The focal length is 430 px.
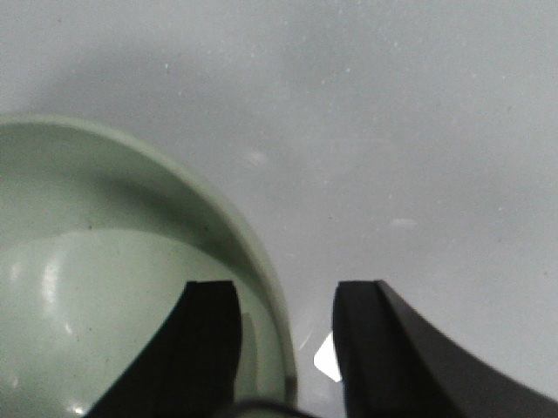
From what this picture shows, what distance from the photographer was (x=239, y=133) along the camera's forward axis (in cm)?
17.2

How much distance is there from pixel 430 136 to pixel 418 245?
0.137 ft

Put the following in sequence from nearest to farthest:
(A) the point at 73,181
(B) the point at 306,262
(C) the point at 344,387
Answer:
1. (C) the point at 344,387
2. (A) the point at 73,181
3. (B) the point at 306,262

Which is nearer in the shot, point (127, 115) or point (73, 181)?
point (73, 181)

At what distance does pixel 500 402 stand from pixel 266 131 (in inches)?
4.95

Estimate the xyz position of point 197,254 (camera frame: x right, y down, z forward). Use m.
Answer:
(-0.029, 0.021, 0.158)

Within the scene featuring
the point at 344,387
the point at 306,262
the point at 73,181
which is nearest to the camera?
the point at 344,387

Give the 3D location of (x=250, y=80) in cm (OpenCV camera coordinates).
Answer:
(-1.0, -4.7, 17.1)

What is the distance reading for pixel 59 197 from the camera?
15.3 centimetres

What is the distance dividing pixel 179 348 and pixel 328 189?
0.326ft

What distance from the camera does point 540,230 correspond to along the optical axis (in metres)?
0.16

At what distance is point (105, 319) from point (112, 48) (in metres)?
0.11

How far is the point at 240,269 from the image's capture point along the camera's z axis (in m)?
0.16

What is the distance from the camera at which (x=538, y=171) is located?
0.16 meters

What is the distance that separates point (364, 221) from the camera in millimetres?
169

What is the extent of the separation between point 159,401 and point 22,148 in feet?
0.34

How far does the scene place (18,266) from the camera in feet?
0.52

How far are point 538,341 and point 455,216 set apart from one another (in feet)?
0.18

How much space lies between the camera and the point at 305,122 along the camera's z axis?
16.9 cm

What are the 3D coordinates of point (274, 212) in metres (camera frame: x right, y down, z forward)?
(-0.001, 0.005, 0.173)

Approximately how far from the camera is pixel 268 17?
0.17 metres

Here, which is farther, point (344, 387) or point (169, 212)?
point (169, 212)
